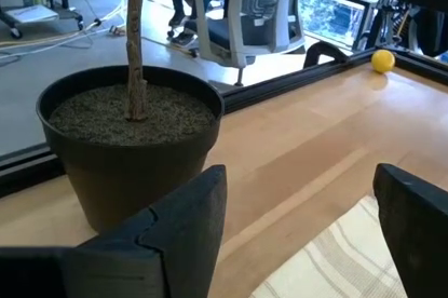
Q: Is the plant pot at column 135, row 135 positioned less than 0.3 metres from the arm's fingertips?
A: yes
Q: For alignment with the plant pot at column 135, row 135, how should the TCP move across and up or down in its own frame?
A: 0.089 metres left, then 0.026 metres down
